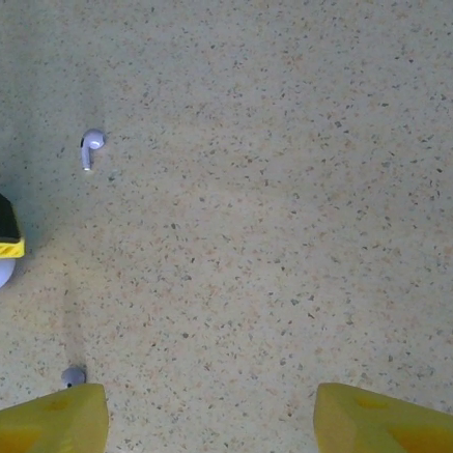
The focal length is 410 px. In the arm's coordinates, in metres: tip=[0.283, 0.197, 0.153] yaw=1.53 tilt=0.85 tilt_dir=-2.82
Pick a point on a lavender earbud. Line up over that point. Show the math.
Lavender earbud: at (91, 146)
Where the gripper would land: (310, 393)
Offset right in the picture ≈ -0.151 m
Offset up in the picture ≈ 0.186 m
Picture right, in the arm's axes = (cos(yaw), sin(yaw)) = (cos(1.53), sin(1.53)) = (0.041, 0.999)
Picture up, in the arm's axes = (-sin(yaw), cos(yaw)) = (-0.999, 0.041)
Move = offset right * picture right + offset up * picture up = -0.151 * (0.041, 0.999) + 0.186 * (-0.999, 0.041) = (-0.192, -0.143) m
New position = tip + move = (0.283, 0.197) + (-0.192, -0.143) = (0.091, 0.054) m
Length of the move = sqrt((-0.192)^2 + (-0.143)^2) = 0.239 m
Lined up to begin with (within 0.02 m)? 0.239 >= 0.02, so no
